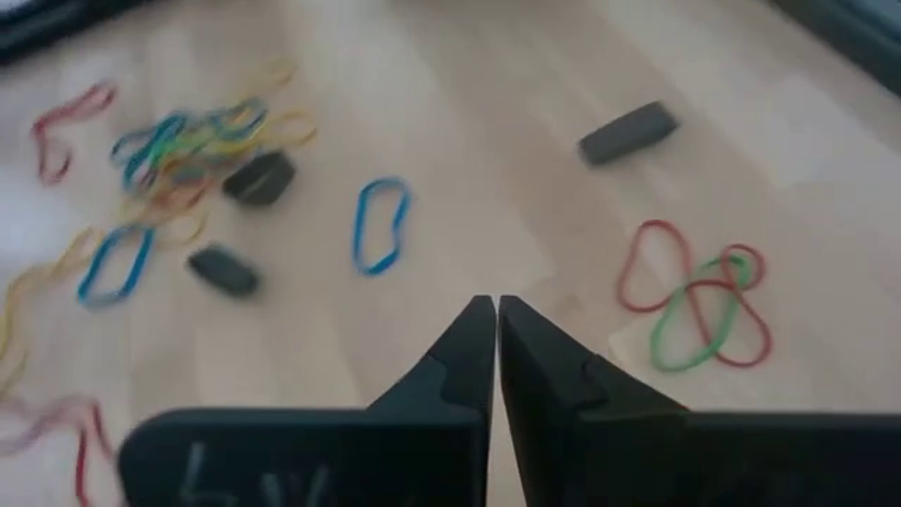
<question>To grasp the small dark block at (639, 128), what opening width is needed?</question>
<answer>0.9 inches</answer>
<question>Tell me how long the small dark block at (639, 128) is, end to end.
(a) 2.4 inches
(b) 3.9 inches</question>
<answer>(a) 2.4 inches</answer>
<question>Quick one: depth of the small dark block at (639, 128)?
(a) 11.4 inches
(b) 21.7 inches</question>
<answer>(a) 11.4 inches</answer>
